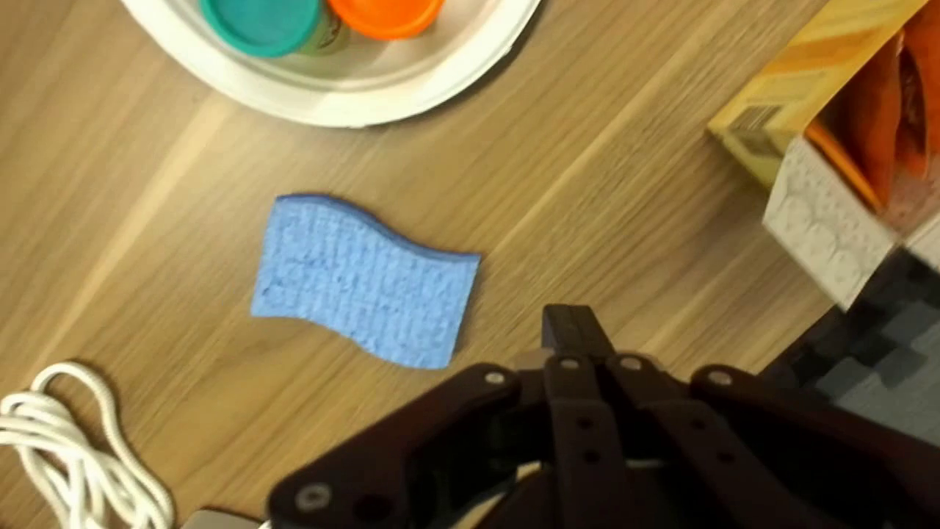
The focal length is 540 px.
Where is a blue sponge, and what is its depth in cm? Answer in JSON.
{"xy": [350, 278], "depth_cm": 28.5}
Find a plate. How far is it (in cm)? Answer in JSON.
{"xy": [367, 85], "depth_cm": 26.2}
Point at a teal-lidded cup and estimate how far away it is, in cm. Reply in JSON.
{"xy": [272, 28], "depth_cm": 21.9}
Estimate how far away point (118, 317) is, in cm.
30.7
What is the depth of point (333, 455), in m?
0.095
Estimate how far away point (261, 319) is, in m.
0.310
